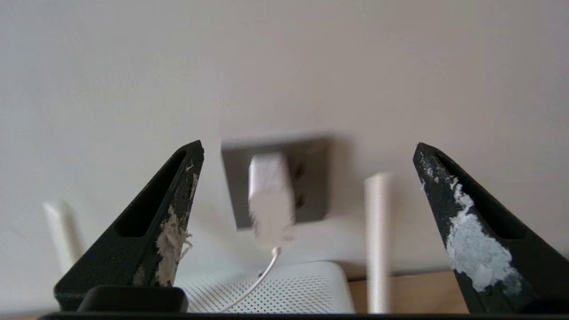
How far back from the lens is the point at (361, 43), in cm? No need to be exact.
Estimated at 21 cm.
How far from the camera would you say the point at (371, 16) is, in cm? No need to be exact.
20 cm, roughly.
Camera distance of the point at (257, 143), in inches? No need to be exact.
The point at (257, 143) sits about 10 in away.
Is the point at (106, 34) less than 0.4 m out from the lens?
yes
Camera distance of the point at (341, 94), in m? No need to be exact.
Roughly 0.23 m.
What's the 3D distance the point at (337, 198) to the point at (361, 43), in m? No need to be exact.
I'd say 0.14 m.
